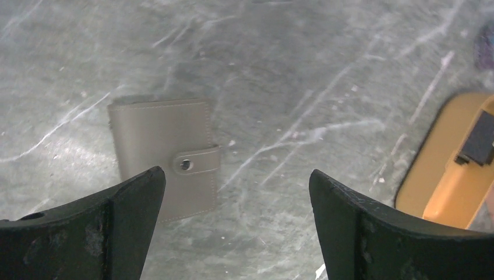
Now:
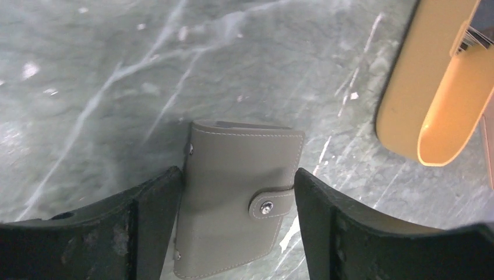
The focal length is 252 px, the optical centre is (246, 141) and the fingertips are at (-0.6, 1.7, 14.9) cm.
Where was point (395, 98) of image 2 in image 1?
[410, 187]
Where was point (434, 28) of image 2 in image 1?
[437, 149]
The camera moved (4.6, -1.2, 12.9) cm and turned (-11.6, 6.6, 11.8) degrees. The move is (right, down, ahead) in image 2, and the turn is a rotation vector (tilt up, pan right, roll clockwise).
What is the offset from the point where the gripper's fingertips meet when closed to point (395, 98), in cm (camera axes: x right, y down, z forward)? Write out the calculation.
Match in image 1: (410, 187)
Lens distortion: small, but the point shifts too little to triangulate reliably
Estimated depth ~ 20.6 cm
Right of the camera ~ 12.4 cm
Down from the camera ~ -3.5 cm
Offset = (right, down, depth) - fingertips = (12.4, -3.5, 20.6) - (-0.6, 1.7, 14.9) = (13.0, -5.2, 5.7) cm
Between the fingers? no
